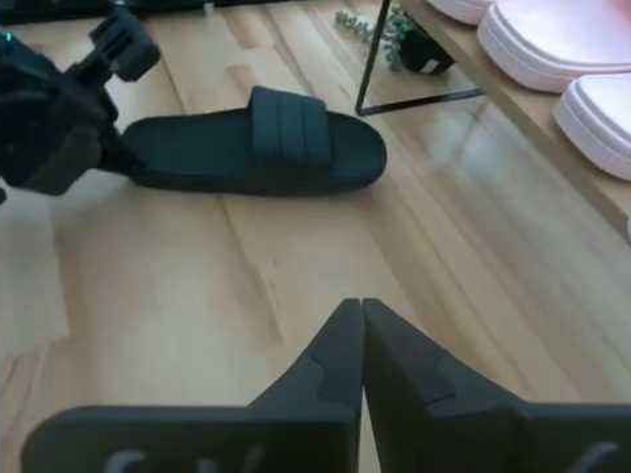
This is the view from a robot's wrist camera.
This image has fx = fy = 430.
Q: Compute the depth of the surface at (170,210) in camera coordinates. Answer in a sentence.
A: The depth of the surface at (170,210) is 0.382m.
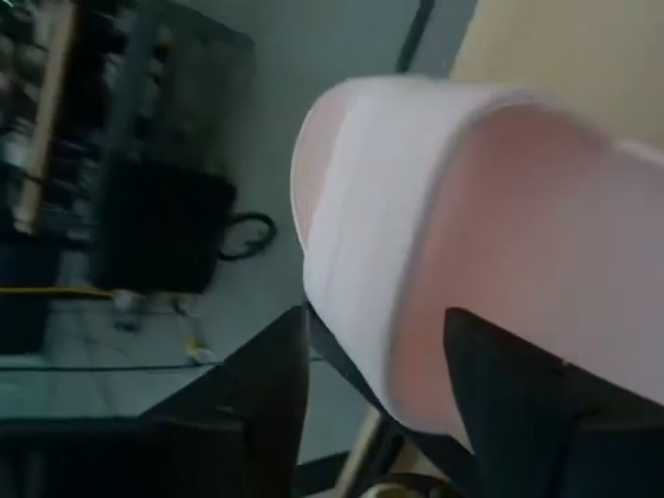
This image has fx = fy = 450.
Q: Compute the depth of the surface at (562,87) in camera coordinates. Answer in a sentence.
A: The depth of the surface at (562,87) is 0.288m.
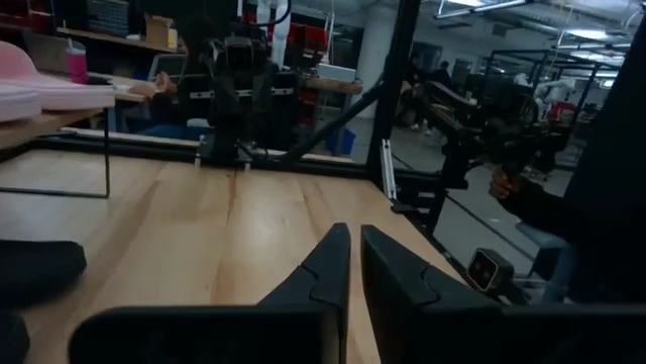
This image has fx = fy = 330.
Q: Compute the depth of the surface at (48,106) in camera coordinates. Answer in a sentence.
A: The depth of the surface at (48,106) is 0.354m.
